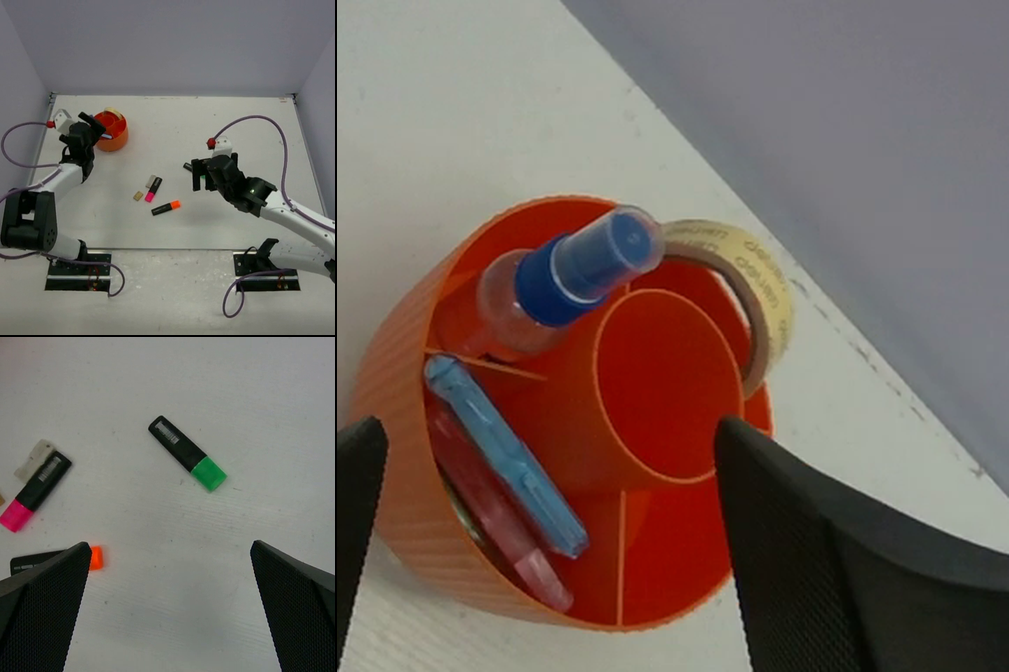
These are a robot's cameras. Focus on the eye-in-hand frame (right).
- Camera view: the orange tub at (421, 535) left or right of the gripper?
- Left, I think.
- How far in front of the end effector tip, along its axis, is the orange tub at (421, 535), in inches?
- Approx. 0.8 inches.
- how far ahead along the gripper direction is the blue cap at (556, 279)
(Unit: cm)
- 5.1 centimeters ahead.
